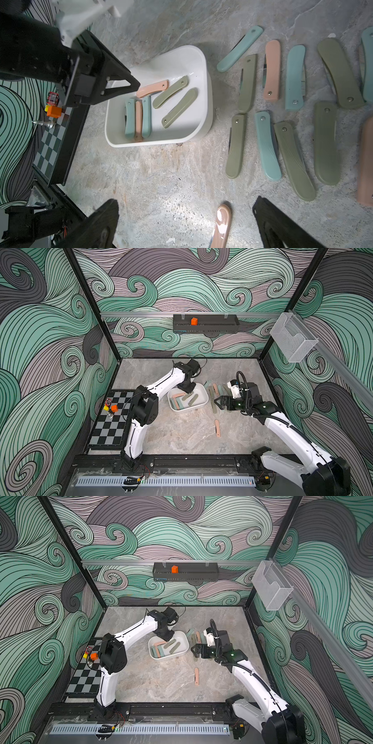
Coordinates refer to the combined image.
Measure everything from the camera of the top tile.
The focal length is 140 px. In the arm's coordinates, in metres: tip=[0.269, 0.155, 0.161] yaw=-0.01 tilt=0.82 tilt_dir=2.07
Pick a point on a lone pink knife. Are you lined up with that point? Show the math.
Lone pink knife: at (221, 225)
Spot straight below the gripper: (229, 179)
Gap right in the image: about -0.015 m
Gap up in the image: about -0.064 m
Image right, in the arm's axes = (cos(yaw), sin(yaw)) = (cos(-0.01), sin(-0.01)) = (1.000, -0.010)
Image up, in the arm's axes = (-sin(yaw), cos(yaw)) = (0.010, 1.000)
Move = gap right * image right + gap up * image up = -0.015 * (1.000, -0.010) + (-0.064) * (0.010, 1.000) = (-0.016, -0.064) m
Goal = tip + move = (0.269, 0.155) + (-0.016, -0.064) = (0.253, 0.091) m
Length of the move = sqrt((-0.016)^2 + (-0.064)^2) = 0.066 m
Lined up (within 0.02 m)? 0.066 >= 0.02, so no
